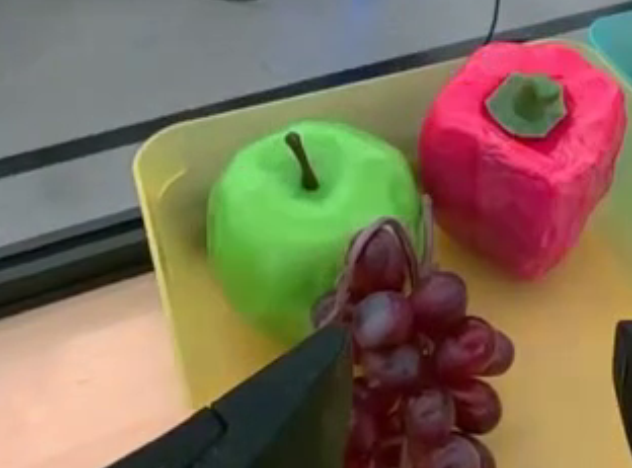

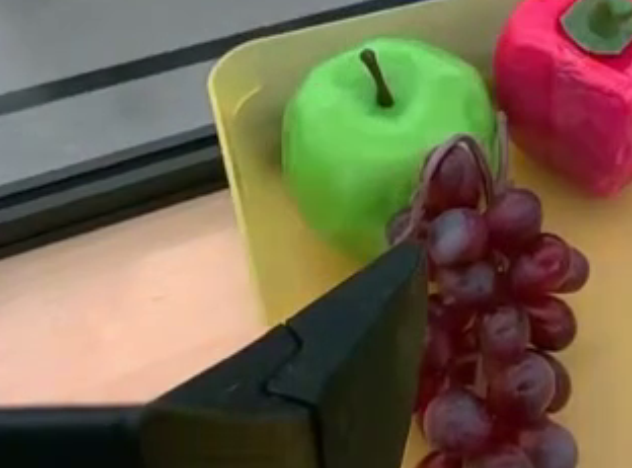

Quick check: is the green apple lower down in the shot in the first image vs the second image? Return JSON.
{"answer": "yes"}
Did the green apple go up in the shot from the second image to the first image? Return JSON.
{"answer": "no"}
